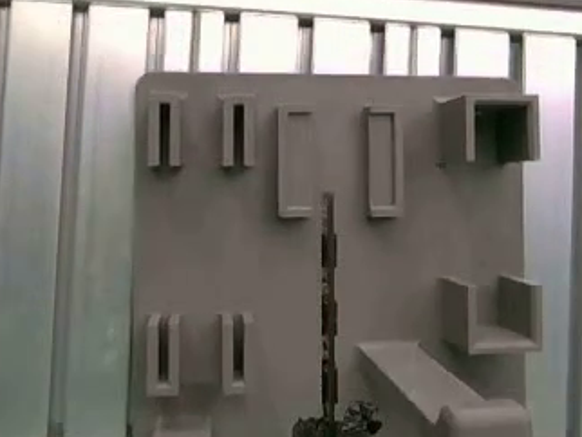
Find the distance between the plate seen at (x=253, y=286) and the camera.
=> 0.372 m
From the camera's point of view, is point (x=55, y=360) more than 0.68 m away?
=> No
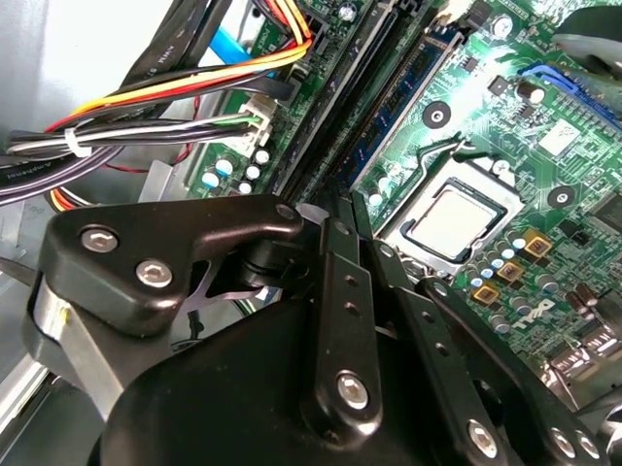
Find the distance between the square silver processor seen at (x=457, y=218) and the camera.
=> 0.184 m
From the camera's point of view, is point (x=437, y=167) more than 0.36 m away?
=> No
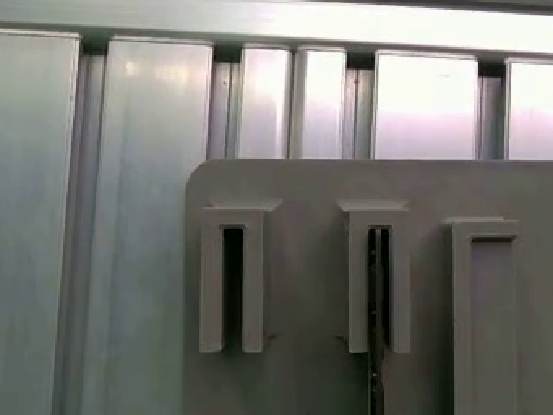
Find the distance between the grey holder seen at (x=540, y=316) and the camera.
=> 0.175 m
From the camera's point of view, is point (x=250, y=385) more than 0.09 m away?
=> Yes
